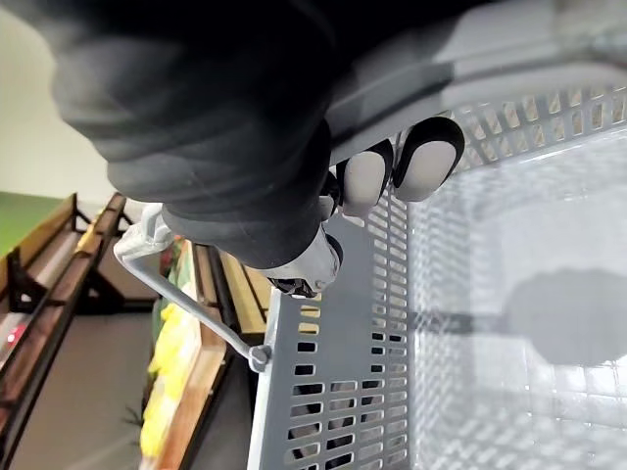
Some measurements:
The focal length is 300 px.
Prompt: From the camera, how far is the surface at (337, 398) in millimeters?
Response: 233

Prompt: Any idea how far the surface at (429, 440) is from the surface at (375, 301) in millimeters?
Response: 137

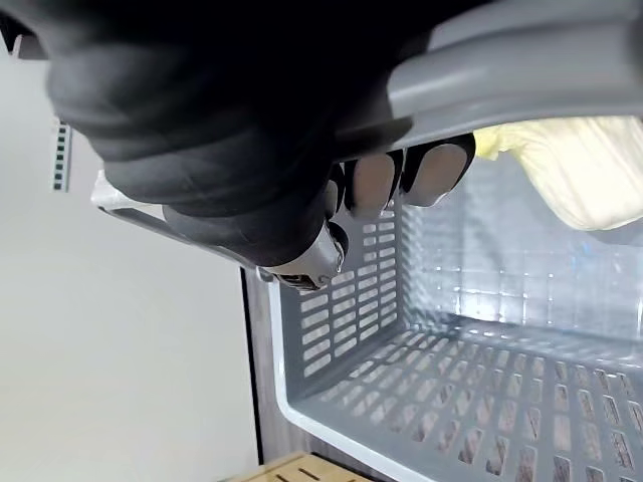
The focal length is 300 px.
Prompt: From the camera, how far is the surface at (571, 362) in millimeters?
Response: 258

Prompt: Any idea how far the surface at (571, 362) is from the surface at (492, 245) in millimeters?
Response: 120

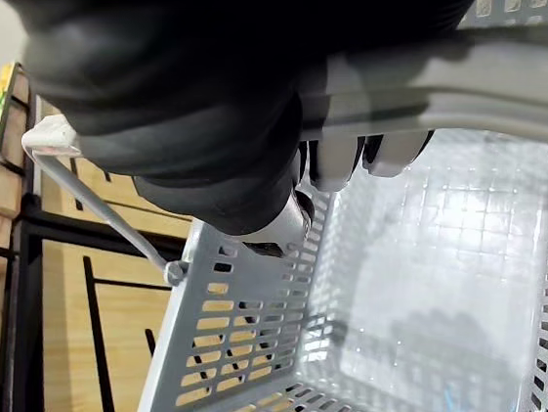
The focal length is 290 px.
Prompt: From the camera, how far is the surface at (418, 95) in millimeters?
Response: 64

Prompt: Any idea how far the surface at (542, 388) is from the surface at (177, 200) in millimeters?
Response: 295

